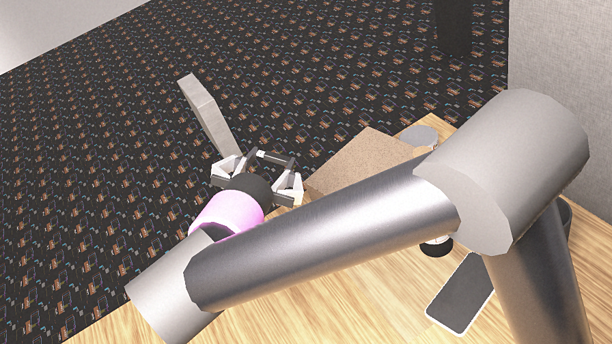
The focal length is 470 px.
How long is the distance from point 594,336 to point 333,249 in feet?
1.76

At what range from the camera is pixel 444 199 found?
31.5 centimetres

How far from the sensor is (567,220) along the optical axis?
0.72m

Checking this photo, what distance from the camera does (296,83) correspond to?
2.86 metres

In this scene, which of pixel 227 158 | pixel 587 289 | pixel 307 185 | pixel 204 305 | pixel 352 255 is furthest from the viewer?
pixel 307 185

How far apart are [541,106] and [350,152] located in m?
0.66

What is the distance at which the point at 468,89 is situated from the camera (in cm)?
237.3

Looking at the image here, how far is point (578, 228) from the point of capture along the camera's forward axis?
2.613ft

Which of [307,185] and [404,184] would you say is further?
[307,185]

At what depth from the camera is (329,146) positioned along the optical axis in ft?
7.76

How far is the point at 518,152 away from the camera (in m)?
0.29

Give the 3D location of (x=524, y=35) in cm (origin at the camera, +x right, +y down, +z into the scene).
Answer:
(50.1, -31.3, 107.3)

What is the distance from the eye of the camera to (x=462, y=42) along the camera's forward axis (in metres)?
2.52

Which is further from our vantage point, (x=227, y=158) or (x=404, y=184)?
(x=227, y=158)

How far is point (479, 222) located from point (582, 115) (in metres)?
0.92

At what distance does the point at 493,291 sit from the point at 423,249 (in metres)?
0.13

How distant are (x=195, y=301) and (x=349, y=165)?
56.1cm

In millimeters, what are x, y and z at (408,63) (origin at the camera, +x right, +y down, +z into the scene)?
(587, -622, 2681)

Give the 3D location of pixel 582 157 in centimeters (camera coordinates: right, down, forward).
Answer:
(18.2, -1.0, 30.9)

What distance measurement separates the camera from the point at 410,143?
1.00 m

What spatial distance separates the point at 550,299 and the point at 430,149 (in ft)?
1.23

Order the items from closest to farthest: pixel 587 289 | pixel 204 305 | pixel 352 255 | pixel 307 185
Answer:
pixel 352 255 → pixel 204 305 → pixel 587 289 → pixel 307 185

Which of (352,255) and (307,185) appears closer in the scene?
(352,255)
